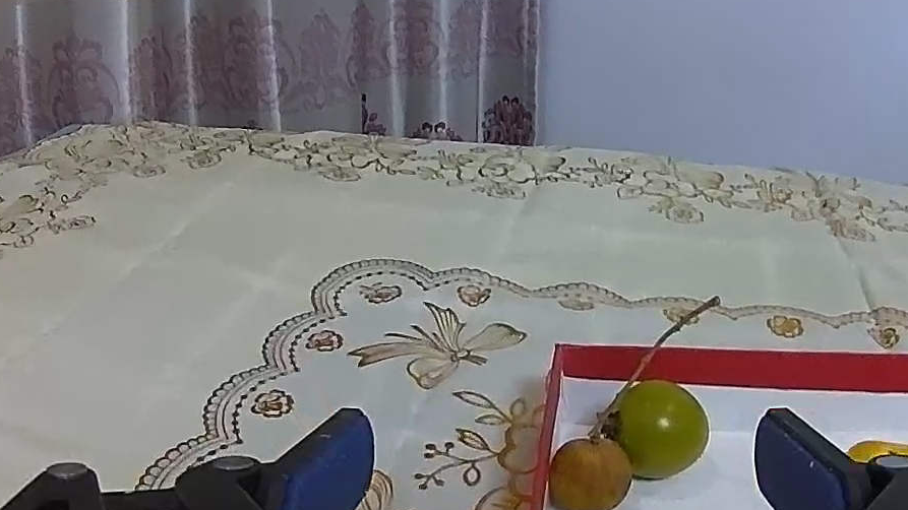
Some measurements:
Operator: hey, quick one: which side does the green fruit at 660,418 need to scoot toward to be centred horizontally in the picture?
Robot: left
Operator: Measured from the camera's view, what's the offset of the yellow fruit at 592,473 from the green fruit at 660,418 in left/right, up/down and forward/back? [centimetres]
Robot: left 2.3, down 1.4 and back 1.7
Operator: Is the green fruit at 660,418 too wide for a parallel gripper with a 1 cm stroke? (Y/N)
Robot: Y
